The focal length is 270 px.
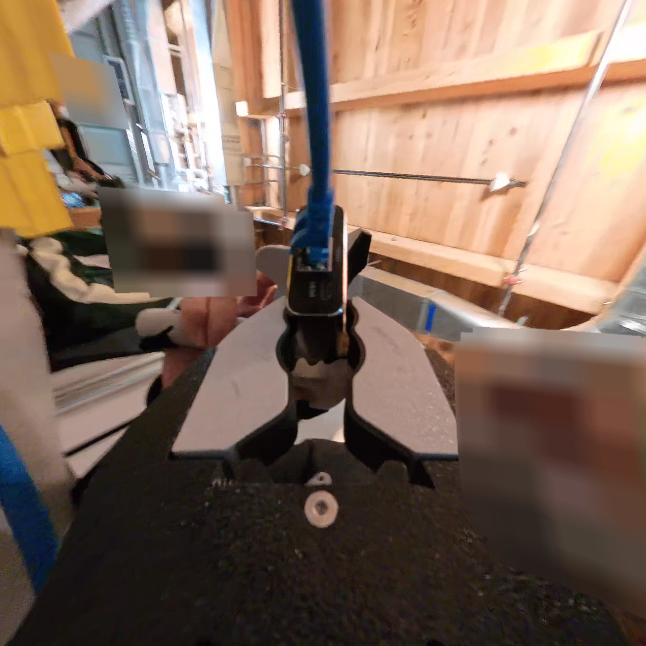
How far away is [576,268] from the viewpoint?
6.530 feet

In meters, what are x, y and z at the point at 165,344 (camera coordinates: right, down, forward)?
(-0.105, 0.015, 0.182)

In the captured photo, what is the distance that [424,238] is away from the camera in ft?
8.809

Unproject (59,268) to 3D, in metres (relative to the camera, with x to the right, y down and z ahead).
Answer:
(-0.677, -0.140, 0.697)

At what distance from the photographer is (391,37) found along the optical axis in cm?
231.3

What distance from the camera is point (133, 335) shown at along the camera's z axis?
104.0 centimetres

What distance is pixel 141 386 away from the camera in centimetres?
335.6

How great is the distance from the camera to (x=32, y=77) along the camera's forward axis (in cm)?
15.4

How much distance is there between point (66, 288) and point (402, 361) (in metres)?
0.927

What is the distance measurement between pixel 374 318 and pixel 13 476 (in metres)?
0.202

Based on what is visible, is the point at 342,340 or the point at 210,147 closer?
the point at 342,340

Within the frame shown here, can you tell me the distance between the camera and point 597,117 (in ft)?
5.498

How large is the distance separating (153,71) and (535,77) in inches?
208.18

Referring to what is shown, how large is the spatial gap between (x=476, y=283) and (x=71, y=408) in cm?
424.3

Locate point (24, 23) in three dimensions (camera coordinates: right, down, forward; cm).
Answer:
(-16.1, -16.2, 14.6)

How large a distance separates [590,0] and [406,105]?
45.86 inches

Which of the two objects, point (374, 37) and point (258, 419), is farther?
point (374, 37)

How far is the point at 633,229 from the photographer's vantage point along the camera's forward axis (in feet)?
5.671

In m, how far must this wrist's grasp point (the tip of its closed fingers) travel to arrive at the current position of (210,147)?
4.100

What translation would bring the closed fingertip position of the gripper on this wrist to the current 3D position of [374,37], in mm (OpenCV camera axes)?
(459, -2523, 2265)

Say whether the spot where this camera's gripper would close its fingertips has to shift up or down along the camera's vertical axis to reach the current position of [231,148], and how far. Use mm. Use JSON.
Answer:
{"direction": "up", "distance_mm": 2118}

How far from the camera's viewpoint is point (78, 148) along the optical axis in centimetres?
202.0

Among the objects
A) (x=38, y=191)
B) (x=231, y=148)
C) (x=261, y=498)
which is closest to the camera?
(x=261, y=498)

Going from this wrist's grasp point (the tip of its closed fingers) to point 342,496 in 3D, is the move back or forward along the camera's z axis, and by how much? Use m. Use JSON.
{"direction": "back", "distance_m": 0.092}

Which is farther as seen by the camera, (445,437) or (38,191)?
(38,191)

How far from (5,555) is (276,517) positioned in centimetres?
16.0

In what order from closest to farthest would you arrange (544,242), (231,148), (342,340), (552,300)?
(342,340), (552,300), (544,242), (231,148)
